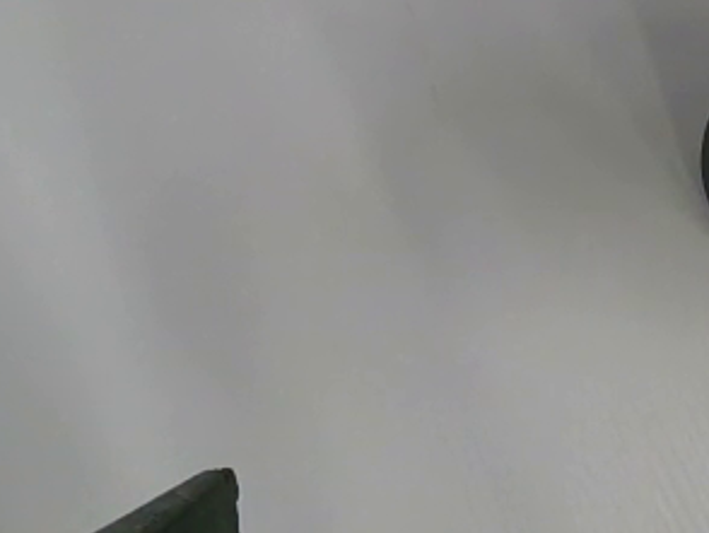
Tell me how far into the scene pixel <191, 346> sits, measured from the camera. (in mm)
395 millimetres.
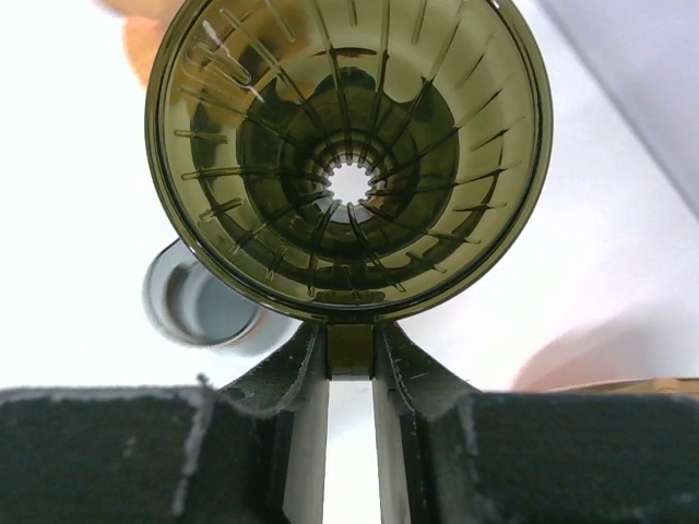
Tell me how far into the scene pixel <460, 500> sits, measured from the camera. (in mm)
36 millimetres.
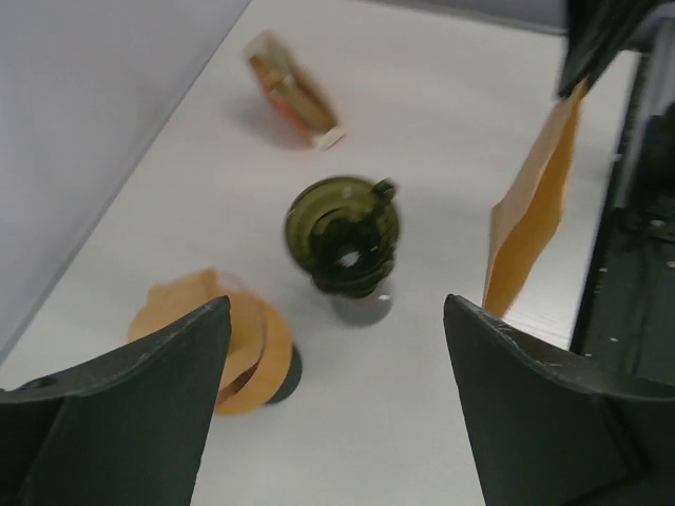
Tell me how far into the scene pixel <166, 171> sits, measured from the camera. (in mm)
679 millimetres.
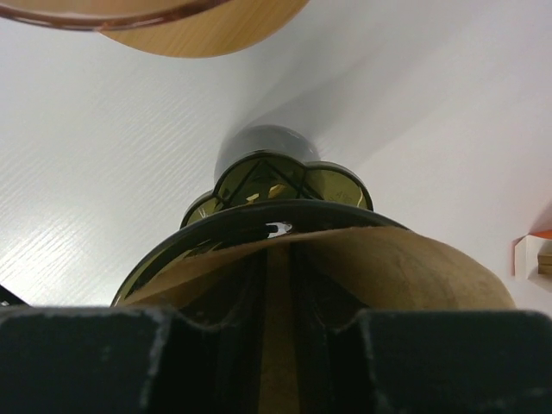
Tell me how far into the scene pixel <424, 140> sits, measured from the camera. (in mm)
281 millimetres.
